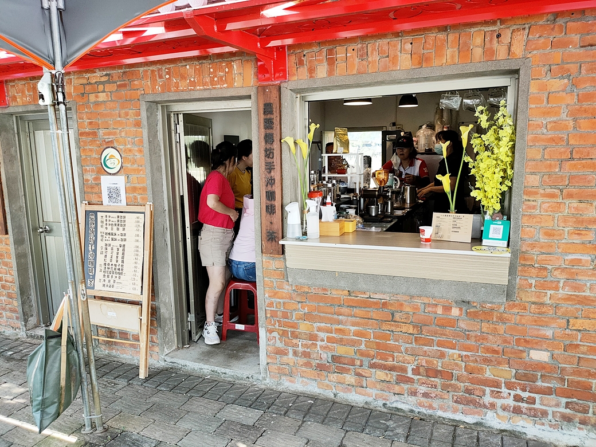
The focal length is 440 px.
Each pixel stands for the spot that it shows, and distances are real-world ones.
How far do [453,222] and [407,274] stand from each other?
0.48 m

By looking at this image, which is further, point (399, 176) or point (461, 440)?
point (399, 176)

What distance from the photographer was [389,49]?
2.94 metres

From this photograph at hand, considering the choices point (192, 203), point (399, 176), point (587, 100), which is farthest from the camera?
point (399, 176)

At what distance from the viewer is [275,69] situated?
324 centimetres

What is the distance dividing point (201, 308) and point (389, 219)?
88.1 inches

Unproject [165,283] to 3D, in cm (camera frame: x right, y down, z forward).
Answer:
(-122, 56, 409)

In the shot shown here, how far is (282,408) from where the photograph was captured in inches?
134

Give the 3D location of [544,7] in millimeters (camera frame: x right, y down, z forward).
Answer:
(1373, -1204, 2471)

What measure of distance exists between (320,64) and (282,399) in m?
2.58

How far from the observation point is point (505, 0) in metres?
2.50

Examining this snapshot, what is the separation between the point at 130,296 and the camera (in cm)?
388

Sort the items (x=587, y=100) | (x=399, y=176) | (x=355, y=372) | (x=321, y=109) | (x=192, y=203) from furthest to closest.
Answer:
(x=321, y=109) > (x=399, y=176) > (x=192, y=203) > (x=355, y=372) > (x=587, y=100)

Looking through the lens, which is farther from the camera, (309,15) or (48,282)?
(48,282)

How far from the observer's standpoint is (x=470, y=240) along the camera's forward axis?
3.03m

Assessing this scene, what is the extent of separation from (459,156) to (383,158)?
496cm

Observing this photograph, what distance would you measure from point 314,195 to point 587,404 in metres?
2.30

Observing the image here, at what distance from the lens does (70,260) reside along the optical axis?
283 cm

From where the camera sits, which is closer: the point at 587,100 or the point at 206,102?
the point at 587,100

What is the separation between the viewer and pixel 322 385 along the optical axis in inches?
139

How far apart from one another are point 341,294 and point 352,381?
694mm

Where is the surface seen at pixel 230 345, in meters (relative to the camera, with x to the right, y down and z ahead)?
(-0.67, 1.21, 4.38)

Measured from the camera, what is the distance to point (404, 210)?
16.2 feet
